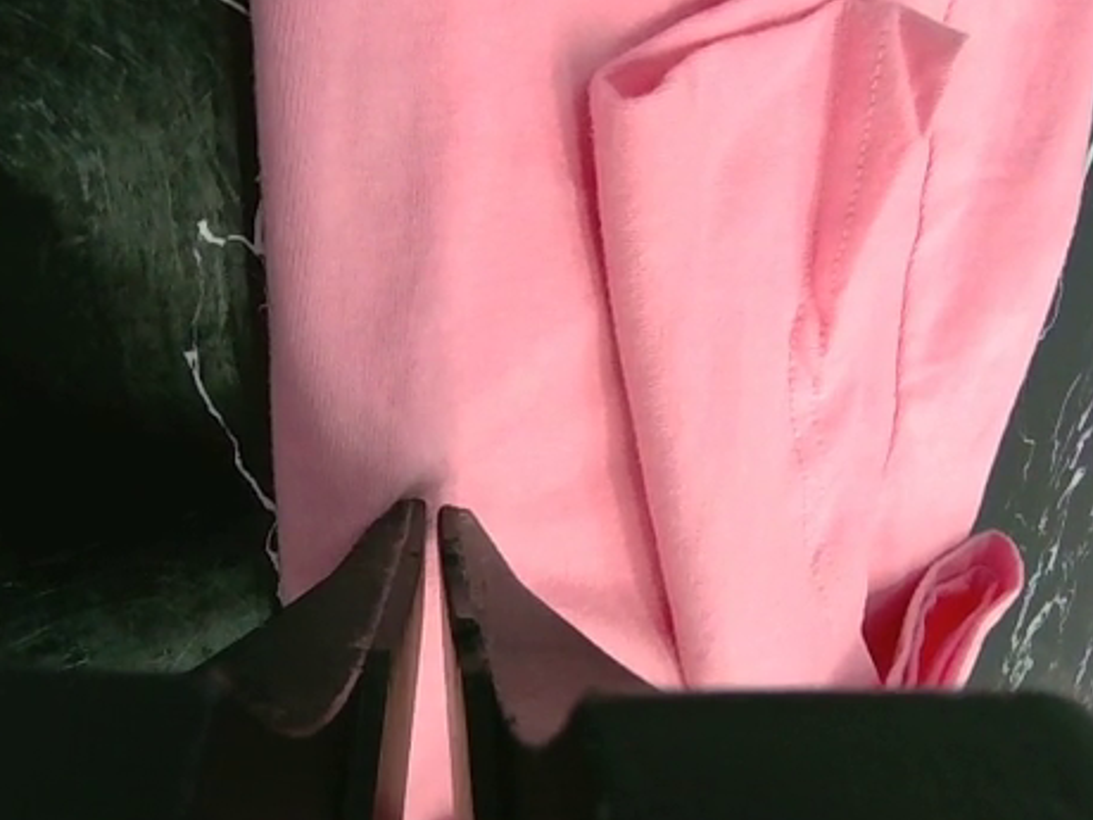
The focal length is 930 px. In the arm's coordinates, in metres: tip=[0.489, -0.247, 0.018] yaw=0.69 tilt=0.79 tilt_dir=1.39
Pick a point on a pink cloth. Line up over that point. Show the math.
Pink cloth: pixel (675, 136)
Going straight down, the gripper lands at: (421, 528)
Offset right in the picture: about 0.047 m
Offset up in the picture: about 0.058 m
Picture right, in the arm's axes = (cos(yaw), sin(yaw)) = (cos(0.69), sin(0.69)) = (0.771, 0.637)
Picture up, in the arm's axes = (-sin(yaw), cos(yaw)) = (-0.637, 0.771)
Move = offset right * picture right + offset up * picture up = 0.047 * (0.771, 0.637) + 0.058 * (-0.637, 0.771) = (-0.001, 0.075) m
Goal = tip + move = (0.489, -0.247) + (-0.001, 0.075) = (0.488, -0.172) m
Distance to move = sqrt((-0.001)^2 + 0.075^2) = 0.075 m
Lined up already (within 0.02 m)? 0.075 >= 0.02, so no
